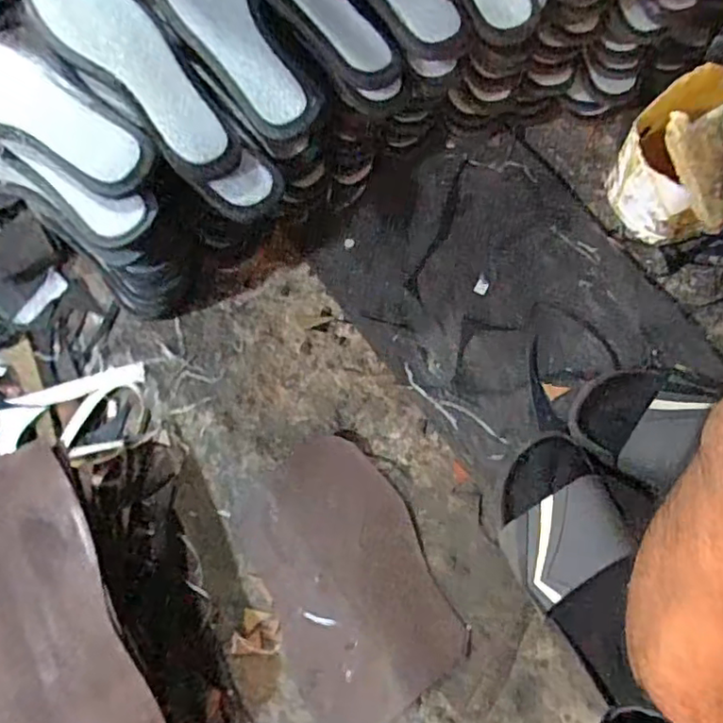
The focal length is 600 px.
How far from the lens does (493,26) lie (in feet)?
1.819

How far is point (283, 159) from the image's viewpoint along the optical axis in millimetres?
579

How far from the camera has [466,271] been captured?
0.648 meters

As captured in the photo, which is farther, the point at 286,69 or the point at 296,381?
the point at 296,381

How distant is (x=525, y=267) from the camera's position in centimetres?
64.1

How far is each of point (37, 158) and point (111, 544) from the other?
372mm

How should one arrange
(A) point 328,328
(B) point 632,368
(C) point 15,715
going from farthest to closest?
1. (A) point 328,328
2. (B) point 632,368
3. (C) point 15,715

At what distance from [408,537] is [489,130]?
0.467 meters

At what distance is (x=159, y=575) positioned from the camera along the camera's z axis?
63.0cm

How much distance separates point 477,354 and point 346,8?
0.353 metres

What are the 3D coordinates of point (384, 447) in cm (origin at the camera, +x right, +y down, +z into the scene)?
(2.5, 8.7, 60.9)

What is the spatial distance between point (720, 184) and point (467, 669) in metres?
0.447

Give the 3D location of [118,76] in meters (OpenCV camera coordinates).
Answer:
(-0.205, -0.244, 0.529)

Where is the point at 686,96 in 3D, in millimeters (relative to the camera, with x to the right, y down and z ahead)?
(326, -266, 567)

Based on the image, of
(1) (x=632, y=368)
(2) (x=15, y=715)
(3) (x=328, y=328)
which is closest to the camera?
(2) (x=15, y=715)

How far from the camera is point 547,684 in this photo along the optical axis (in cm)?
52.5

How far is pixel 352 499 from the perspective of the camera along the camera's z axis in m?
0.591

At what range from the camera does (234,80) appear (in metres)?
0.563

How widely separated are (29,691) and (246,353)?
1.110ft

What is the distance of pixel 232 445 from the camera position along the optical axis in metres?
0.629

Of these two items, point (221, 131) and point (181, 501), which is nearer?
point (221, 131)

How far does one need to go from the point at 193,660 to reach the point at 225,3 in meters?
0.625
